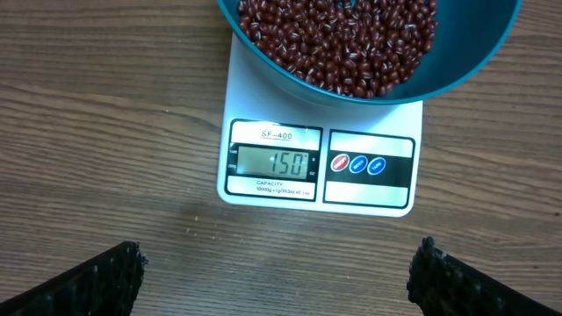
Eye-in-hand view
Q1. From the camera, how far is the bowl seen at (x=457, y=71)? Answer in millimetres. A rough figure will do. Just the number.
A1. 150

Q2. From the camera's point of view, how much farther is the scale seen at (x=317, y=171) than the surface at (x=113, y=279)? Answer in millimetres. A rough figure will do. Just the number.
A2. 134

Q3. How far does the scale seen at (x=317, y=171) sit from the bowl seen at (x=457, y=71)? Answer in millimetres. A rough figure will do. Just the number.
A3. 108

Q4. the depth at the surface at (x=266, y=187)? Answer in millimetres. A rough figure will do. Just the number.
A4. 212

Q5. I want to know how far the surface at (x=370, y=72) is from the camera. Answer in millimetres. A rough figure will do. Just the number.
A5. 182

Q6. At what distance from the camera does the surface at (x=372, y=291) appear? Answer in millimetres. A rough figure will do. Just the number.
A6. 229

